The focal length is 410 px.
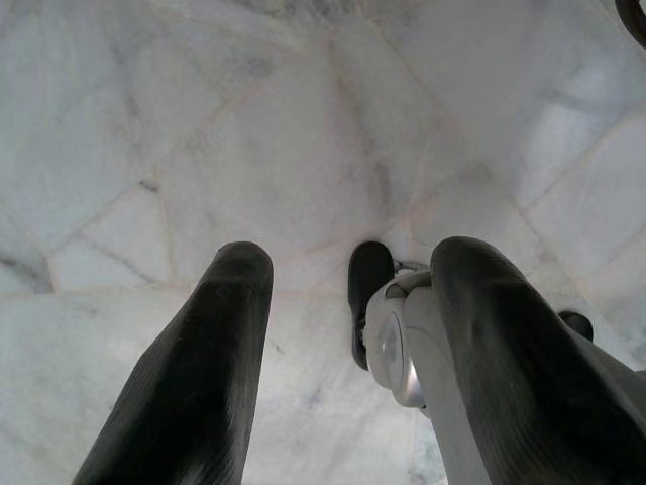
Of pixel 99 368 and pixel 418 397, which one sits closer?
pixel 418 397

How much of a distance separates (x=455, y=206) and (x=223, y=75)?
39.4 centimetres

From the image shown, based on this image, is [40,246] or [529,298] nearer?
[529,298]

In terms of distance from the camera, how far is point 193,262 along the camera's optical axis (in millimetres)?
617

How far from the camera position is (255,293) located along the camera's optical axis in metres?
0.08

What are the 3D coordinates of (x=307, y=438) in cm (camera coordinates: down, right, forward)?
(30.2, -3.0, 63.0)

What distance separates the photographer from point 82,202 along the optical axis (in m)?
0.62

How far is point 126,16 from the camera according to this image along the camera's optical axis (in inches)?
23.95

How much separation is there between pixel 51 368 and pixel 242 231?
365mm

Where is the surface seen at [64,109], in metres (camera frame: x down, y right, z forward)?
(-0.199, -0.396, 0.616)

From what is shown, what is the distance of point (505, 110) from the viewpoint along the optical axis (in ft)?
1.98

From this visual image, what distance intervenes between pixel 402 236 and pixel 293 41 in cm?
32.8

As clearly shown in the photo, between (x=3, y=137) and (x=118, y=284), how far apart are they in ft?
0.93

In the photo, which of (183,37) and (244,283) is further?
(183,37)

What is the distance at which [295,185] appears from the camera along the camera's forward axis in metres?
0.61

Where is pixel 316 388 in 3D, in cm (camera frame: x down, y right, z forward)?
(22.4, -1.6, 62.6)

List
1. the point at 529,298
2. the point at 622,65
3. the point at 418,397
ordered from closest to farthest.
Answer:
the point at 529,298 → the point at 418,397 → the point at 622,65

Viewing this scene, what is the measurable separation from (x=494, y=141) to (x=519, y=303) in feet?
1.96

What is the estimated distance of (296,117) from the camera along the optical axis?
0.60 m

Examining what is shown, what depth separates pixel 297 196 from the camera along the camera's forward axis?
2.004ft

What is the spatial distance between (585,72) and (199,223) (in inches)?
24.17

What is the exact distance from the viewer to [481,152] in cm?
60.6

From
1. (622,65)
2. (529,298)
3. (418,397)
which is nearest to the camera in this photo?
(529,298)
